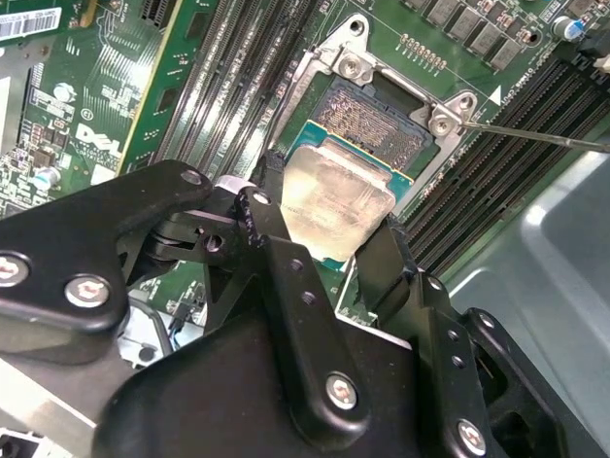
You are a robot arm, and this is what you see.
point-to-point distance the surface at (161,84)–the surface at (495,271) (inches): 6.9
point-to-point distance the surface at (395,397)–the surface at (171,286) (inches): 6.9
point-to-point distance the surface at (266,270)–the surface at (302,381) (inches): 1.1
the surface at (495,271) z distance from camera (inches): 7.6
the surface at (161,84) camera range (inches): 5.3
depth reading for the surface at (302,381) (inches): 2.4
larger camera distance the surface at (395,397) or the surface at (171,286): surface at (171,286)
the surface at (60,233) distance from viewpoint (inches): 2.6
